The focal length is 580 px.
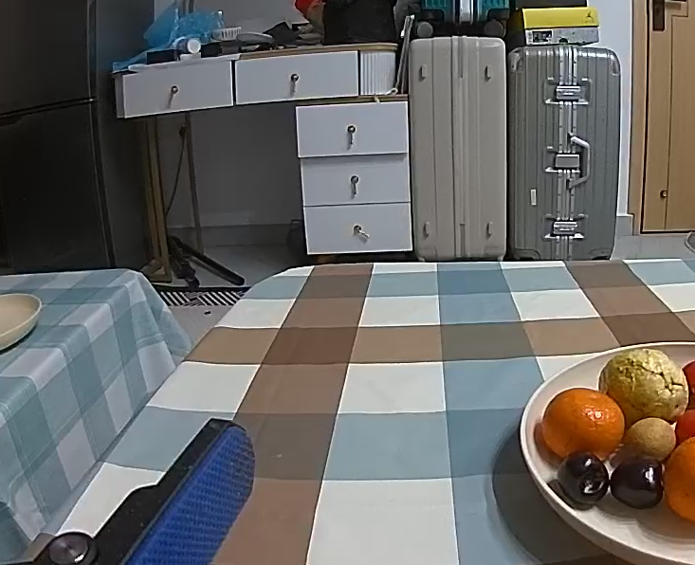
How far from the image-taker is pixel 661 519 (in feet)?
0.82

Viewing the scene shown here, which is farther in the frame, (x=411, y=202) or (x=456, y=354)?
(x=411, y=202)

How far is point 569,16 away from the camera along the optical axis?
2029mm

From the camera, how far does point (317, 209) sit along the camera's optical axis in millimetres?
2286

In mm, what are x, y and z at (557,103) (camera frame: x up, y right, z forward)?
(684, 775, 2038)

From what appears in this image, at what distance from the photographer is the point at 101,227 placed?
2061 millimetres

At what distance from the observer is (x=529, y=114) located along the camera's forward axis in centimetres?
208.4

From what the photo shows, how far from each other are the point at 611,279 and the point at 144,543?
1.988 ft

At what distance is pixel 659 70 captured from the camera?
8.401 ft

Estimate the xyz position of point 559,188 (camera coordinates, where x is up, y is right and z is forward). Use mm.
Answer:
(372, 823, 2158)

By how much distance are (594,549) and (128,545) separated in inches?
9.58

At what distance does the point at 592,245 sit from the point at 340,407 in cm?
210.5

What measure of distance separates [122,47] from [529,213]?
5.744 ft

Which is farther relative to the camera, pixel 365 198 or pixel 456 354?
pixel 365 198

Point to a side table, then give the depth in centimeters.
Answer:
[35,391], 68.8 centimeters

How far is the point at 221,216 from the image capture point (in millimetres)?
2747

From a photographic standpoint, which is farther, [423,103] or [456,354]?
[423,103]

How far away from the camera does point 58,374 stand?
74.7 centimetres
